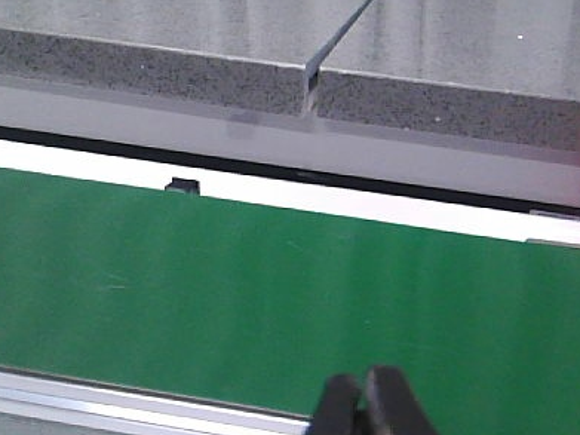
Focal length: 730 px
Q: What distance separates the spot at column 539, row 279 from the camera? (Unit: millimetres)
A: Around 337 millimetres.
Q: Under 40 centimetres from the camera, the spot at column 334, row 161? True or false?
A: False.
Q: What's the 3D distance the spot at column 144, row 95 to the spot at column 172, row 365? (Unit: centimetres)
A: My estimate is 33.9 centimetres.
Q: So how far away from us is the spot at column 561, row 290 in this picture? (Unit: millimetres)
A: The spot at column 561, row 290 sits about 330 millimetres away.
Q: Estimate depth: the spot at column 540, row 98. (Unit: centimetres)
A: About 49.3 centimetres.
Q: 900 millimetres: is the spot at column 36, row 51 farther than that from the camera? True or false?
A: False.
